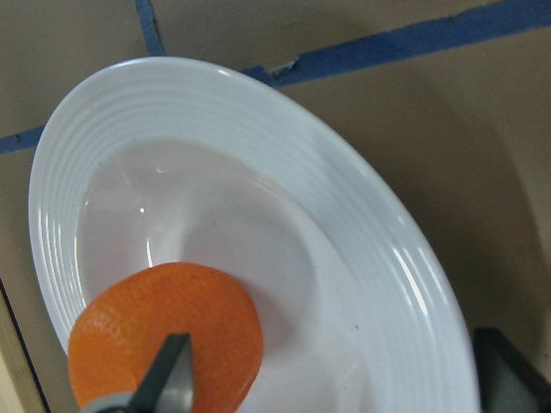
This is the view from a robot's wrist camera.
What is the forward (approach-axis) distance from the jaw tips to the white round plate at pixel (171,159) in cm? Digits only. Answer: 3.2
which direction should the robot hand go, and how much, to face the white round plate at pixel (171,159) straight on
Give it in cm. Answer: left by 6.3, up by 6.2
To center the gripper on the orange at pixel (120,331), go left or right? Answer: left
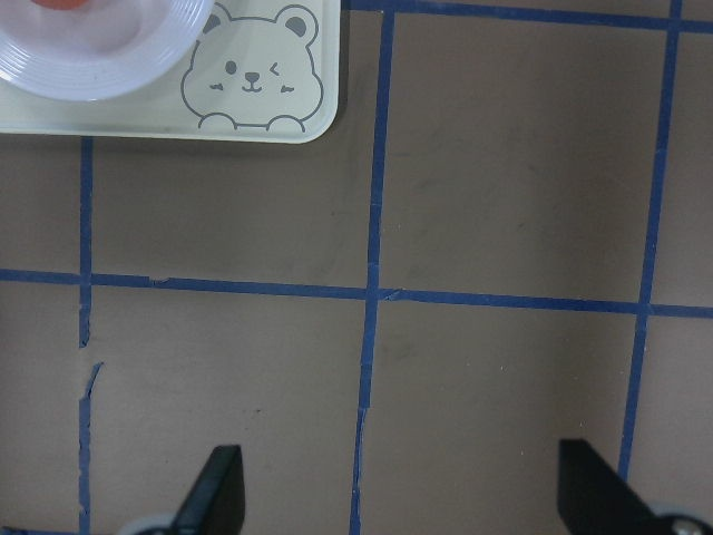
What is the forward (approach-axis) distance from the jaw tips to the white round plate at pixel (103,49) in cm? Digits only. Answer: 27.9
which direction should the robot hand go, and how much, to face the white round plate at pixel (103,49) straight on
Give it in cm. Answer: left by 22.1, up by 21.1
